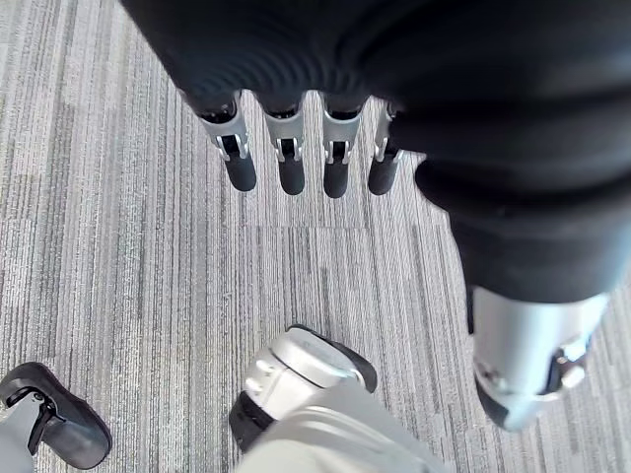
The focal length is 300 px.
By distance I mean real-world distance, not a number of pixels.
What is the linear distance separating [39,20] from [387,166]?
777 mm

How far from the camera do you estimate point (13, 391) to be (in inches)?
16.82

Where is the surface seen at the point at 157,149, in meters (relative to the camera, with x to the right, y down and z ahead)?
(-0.317, -0.180, 0.569)

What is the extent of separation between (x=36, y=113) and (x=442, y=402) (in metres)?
0.983

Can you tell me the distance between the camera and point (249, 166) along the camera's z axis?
0.163 m

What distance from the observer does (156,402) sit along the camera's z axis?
0.502 metres

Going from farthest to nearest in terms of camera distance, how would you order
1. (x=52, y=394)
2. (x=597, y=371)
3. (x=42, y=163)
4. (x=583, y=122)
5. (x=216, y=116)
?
(x=597, y=371)
(x=42, y=163)
(x=52, y=394)
(x=216, y=116)
(x=583, y=122)

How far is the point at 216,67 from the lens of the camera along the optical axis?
6.7cm

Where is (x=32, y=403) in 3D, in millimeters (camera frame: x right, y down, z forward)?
(-416, 226, 418)

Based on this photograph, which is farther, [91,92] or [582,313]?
[91,92]

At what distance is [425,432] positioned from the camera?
65.8 cm

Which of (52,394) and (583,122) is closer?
(583,122)

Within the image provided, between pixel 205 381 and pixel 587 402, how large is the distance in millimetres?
1055

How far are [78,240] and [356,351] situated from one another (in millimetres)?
550

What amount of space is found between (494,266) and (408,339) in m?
0.686

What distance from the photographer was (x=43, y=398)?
437 mm

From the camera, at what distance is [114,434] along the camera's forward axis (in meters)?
0.478

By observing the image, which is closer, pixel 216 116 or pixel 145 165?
pixel 216 116

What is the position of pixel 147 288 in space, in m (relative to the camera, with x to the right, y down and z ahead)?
(-0.310, 0.077, 0.525)

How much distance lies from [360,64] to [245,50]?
0.077 ft

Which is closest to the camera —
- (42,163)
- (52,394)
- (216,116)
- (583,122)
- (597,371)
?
(583,122)

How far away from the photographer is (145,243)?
0.536m

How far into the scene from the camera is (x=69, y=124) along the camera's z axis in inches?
20.83
